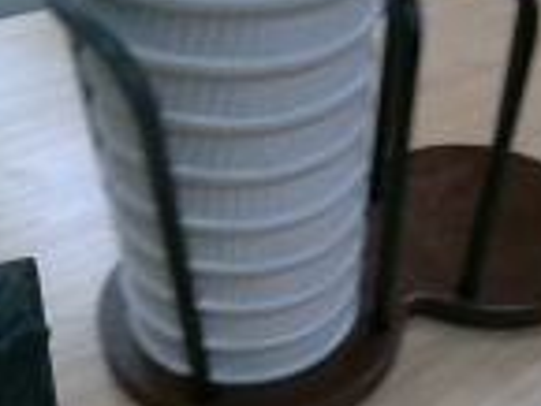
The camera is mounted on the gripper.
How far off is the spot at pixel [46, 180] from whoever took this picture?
~36.7 cm
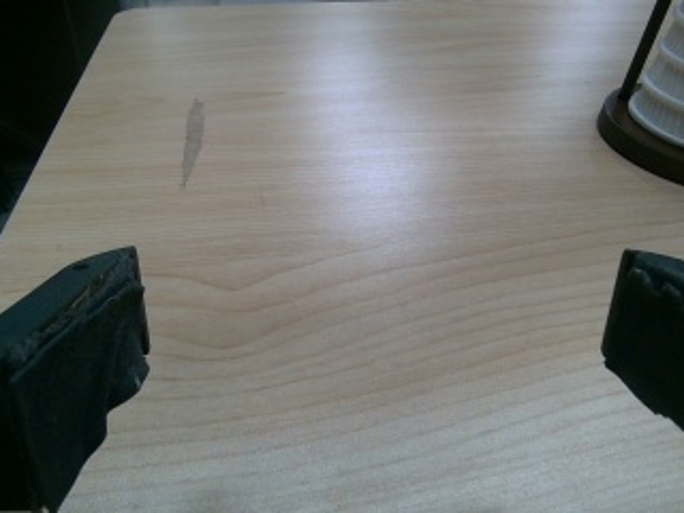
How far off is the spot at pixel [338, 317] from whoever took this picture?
~15.7 cm
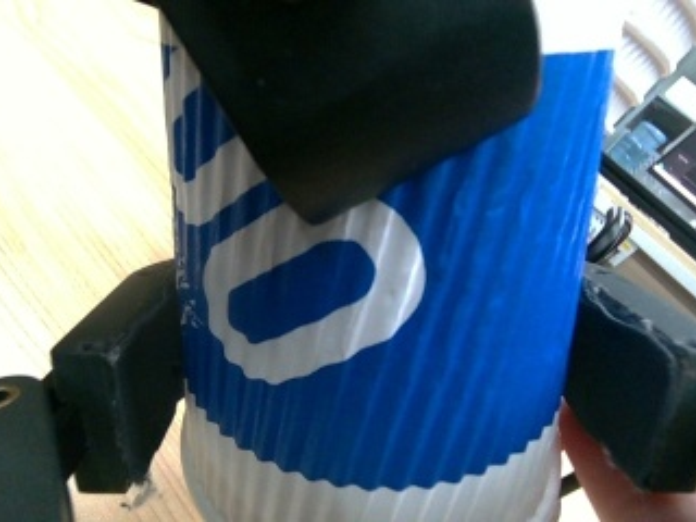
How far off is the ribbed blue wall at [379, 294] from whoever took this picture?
~5.4 cm
